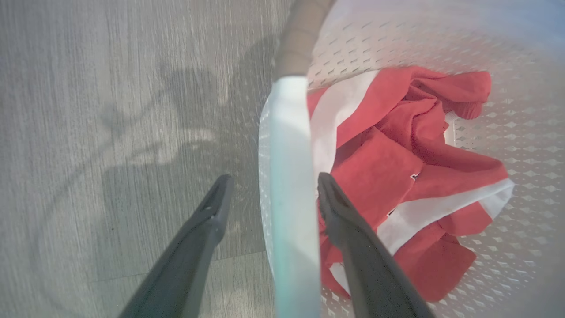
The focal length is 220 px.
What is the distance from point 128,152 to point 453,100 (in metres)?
0.305

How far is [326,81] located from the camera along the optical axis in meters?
0.183

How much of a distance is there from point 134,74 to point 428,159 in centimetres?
25.9

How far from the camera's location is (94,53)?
174 millimetres

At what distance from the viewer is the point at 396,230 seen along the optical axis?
0.170 m

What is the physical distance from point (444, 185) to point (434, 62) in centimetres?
11.1

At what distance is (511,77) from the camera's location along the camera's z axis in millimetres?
183

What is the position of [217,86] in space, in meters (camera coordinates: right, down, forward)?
(-0.060, -0.063, 0.201)

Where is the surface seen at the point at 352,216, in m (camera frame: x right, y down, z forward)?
(0.026, 0.023, 0.077)

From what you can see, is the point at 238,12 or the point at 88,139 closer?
the point at 88,139

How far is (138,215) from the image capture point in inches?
7.46

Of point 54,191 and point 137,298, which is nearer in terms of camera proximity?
point 137,298

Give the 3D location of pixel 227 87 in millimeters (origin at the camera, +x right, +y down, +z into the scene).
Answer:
(-51, -63, 204)

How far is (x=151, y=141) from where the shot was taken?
0.622 feet

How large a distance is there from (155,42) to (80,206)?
15.6 centimetres

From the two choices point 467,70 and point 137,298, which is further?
point 467,70

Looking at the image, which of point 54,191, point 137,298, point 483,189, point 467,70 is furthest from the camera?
point 467,70

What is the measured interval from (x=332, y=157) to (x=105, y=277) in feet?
0.736

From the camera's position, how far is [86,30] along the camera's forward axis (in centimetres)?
17.2

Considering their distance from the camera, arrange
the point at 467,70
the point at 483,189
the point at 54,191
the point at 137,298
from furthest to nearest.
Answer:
the point at 467,70, the point at 54,191, the point at 483,189, the point at 137,298

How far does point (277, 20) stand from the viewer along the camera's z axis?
0.214 meters

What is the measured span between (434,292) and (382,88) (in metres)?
0.179

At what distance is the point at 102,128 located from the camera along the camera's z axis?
179 millimetres
